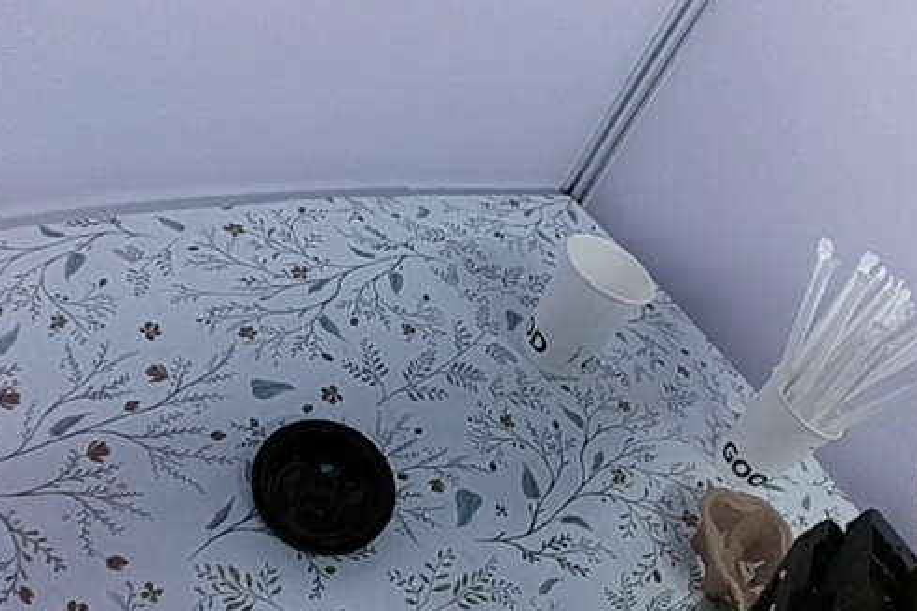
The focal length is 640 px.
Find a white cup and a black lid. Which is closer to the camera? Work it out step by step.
White cup: at (601, 287), depth: about 49.9 cm
Black lid: at (323, 488), depth: about 37.6 cm
Compare the depths: 37.6 < 49.9
Closer: black lid
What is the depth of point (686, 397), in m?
0.66
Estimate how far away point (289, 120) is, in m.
0.53
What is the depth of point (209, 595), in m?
0.30
